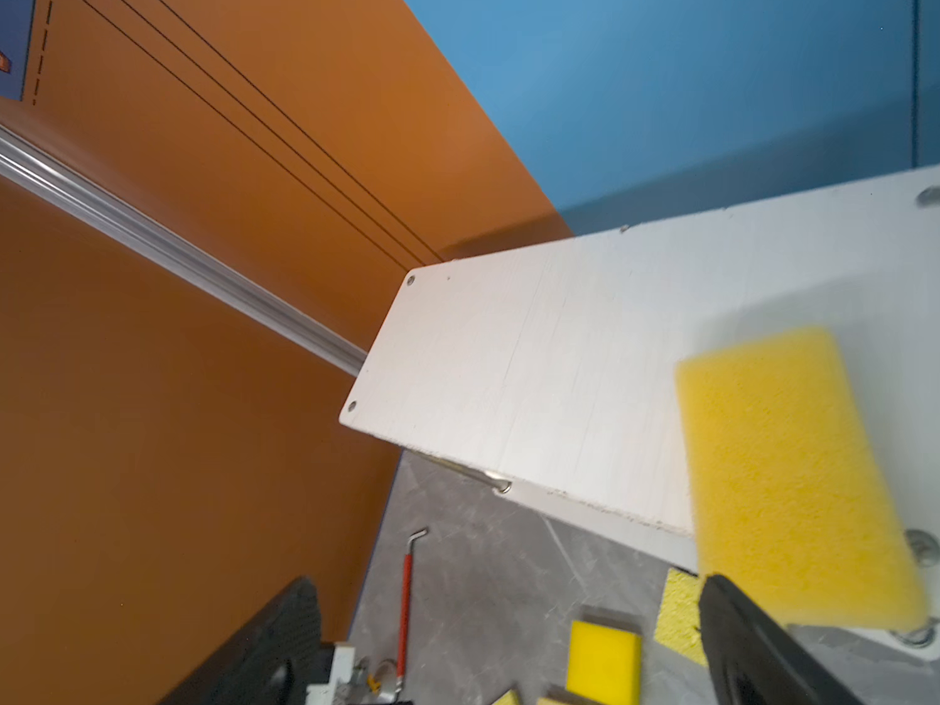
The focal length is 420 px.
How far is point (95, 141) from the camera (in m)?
0.577
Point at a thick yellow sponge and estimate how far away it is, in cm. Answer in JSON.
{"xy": [795, 520], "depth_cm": 16.6}
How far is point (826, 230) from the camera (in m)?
0.236
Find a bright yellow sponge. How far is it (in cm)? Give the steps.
Location: (603, 648)
Opposite edges: (568, 664), (640, 669)
Size in pixels = sqrt((640 - 568)**2 + (669 - 664)**2) = 72 px
Actual size ~ 8.9 cm
Depth = focal length * actual size / size in pixels = 420 * 8.9 / 72 = 51.9 cm
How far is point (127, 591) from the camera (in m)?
0.634
